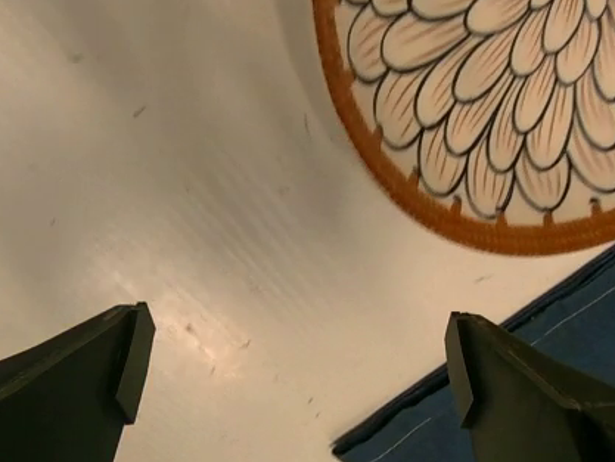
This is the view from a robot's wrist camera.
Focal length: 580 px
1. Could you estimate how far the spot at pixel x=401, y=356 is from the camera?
Depth: 0.273 meters.
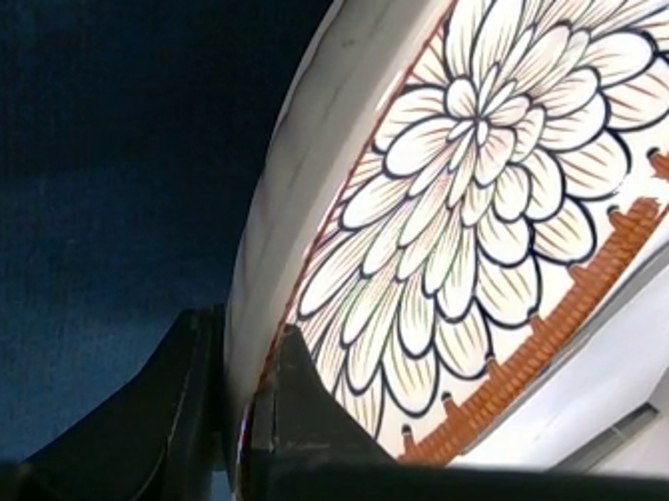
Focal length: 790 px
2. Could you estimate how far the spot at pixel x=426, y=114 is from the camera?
Depth: 0.176 meters.
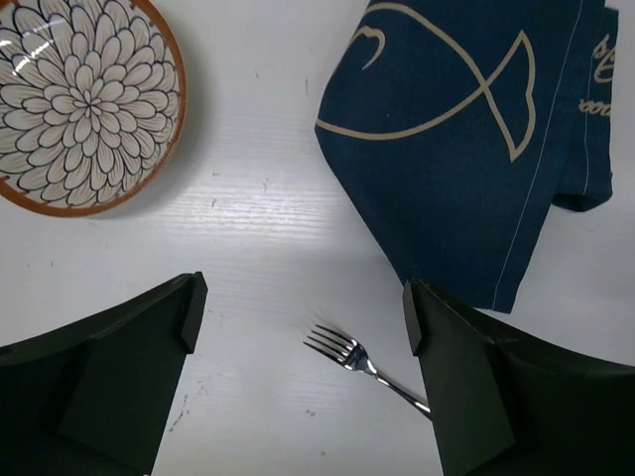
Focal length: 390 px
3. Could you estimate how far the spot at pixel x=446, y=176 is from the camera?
Depth: 0.308 meters.
